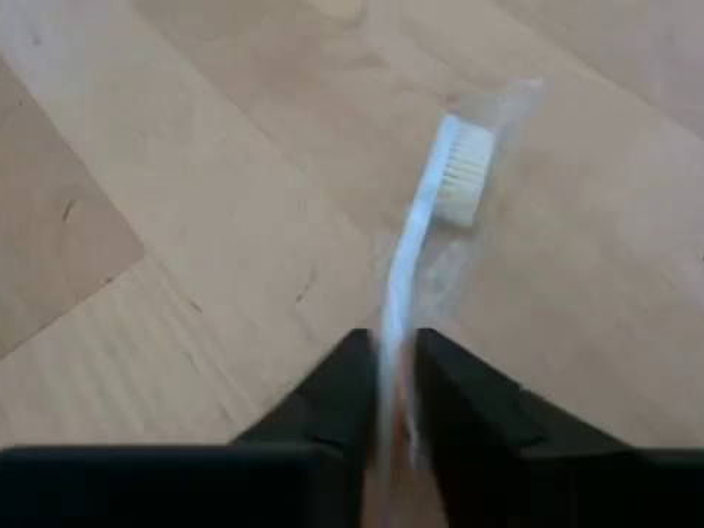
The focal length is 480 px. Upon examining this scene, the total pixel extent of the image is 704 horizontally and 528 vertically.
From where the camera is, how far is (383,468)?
0.272ft

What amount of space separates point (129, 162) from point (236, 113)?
0.092 ft

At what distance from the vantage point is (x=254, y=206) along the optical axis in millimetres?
107

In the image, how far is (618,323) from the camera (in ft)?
0.32

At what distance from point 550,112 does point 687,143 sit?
0.03 meters

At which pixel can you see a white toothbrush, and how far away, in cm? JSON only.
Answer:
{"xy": [439, 175], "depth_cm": 9.9}

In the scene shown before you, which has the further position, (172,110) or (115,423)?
(172,110)

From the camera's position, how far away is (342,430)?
0.06 meters

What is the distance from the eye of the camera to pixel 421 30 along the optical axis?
0.13m

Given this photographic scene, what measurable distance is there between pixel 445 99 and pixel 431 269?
49 mm

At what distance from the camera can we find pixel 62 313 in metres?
0.10

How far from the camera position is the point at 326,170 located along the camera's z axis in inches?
4.35

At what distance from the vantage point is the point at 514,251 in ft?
0.32

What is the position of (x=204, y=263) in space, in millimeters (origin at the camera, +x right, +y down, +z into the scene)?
(-32, 0, 102)

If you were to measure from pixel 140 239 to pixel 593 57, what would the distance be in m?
0.12

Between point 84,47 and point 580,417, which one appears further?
point 84,47

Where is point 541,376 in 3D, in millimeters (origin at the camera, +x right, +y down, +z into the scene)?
(37, 22, 93)
